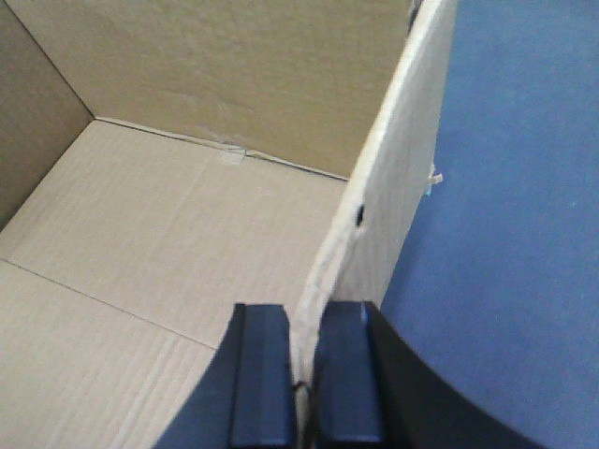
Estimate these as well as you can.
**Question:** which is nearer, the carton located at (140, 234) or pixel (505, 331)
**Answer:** the carton located at (140, 234)

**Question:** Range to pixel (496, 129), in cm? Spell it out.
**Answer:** fifty-seven centimetres

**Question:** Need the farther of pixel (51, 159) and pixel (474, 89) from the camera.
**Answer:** pixel (474, 89)

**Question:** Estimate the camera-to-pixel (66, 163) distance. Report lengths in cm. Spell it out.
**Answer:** forty centimetres

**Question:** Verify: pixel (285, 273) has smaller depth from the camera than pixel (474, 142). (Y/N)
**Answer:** Y

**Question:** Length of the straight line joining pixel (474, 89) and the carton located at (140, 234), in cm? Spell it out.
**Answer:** forty-eight centimetres

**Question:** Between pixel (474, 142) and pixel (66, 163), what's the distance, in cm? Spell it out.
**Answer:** forty-five centimetres

